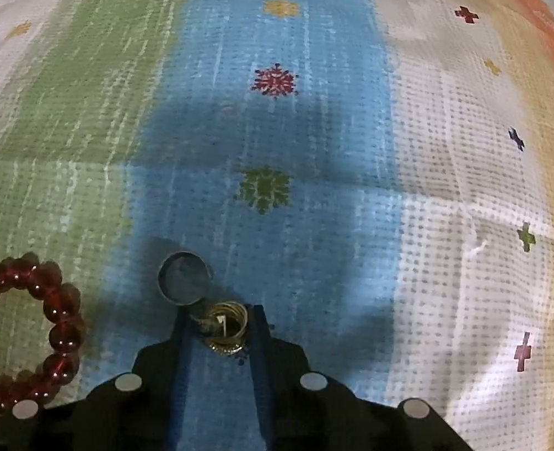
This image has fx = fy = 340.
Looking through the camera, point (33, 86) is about 15 centimeters away.
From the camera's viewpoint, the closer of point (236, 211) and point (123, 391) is point (123, 391).
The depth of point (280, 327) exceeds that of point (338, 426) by 6 centimeters.
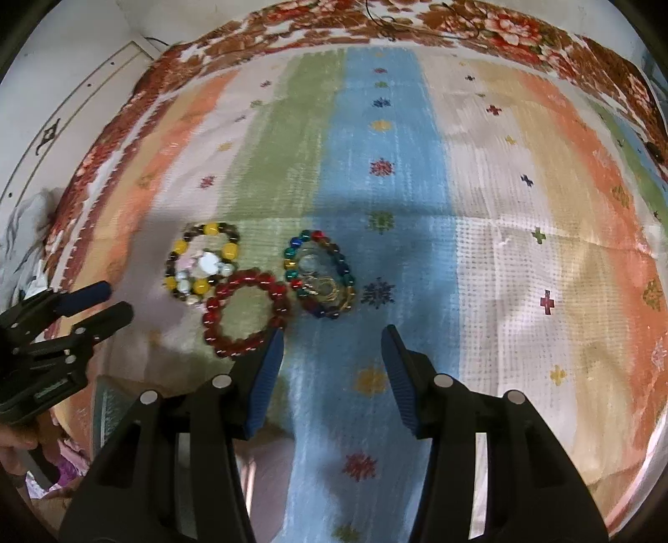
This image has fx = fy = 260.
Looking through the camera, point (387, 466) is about 12 centimeters away.
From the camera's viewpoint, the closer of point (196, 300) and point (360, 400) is point (360, 400).
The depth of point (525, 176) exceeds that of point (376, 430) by 5 centimeters.
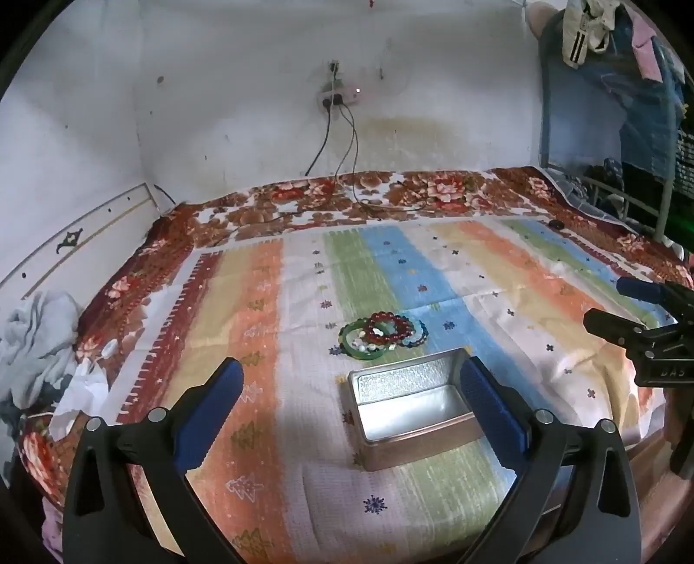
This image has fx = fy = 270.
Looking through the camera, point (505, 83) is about 93 centimeters away.
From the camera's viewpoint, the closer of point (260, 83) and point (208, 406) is point (208, 406).
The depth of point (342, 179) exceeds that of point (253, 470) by 88 centimeters.
